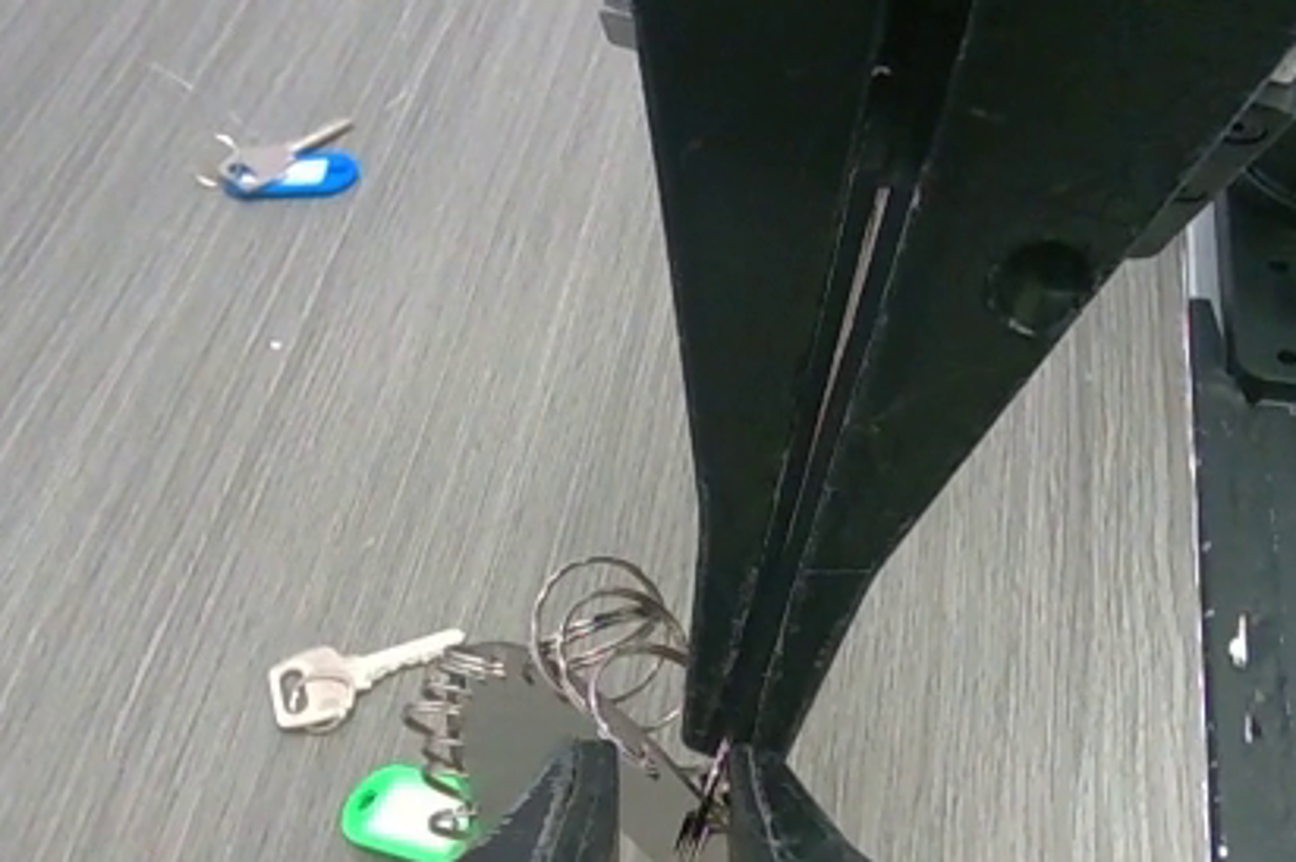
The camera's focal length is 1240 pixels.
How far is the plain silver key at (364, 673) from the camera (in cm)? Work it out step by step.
Real size ≈ 5.3 cm
Endpoints: (270, 705), (464, 640)
Apparent size = √((464 − 270)² + (705 − 640)²) = 205 px
Depth = focal length × real size ÷ apparent size = 1240 × 5.3 ÷ 205 = 32.1 cm
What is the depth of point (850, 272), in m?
0.111
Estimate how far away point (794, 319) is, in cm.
11.4
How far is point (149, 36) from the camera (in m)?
0.496
